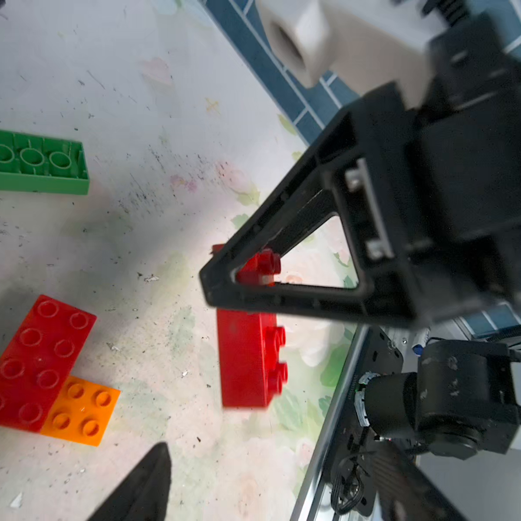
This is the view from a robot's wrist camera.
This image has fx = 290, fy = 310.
Q1. With y growing downward, would a filter keeping objects whose y is greater than the y of the red lego brick at column 23, row 384 keep the green brick at column 14, row 161?
A1. no

Q2. If the red lego brick at column 23, row 384 were moved across to the opposite side of the gripper, which way would it go in the image, right or left?
A2. right

Q3. Suppose the image is mirrored so that its top and bottom trade places. Is the green brick at column 14, row 161 then on the left or right side?
A3. left

